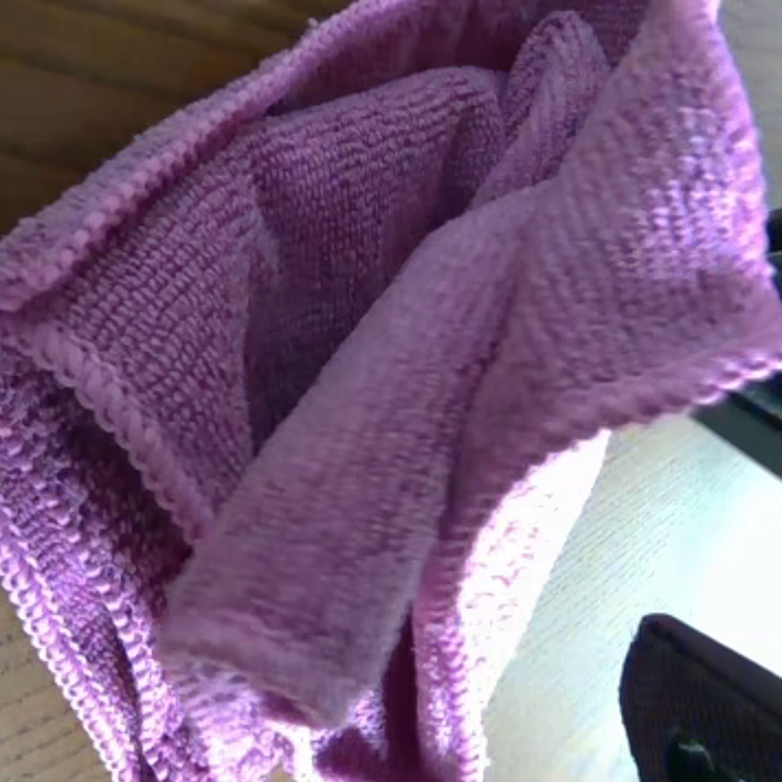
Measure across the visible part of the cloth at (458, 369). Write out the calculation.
Real size ≈ 10.8 cm
Edges: (26, 627), (762, 188)
Size in pixels = √((762 - 26)² + (627 - 188)²) = 857 px
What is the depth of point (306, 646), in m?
0.07
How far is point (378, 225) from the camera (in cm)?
11.3
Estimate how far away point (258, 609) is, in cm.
7.2
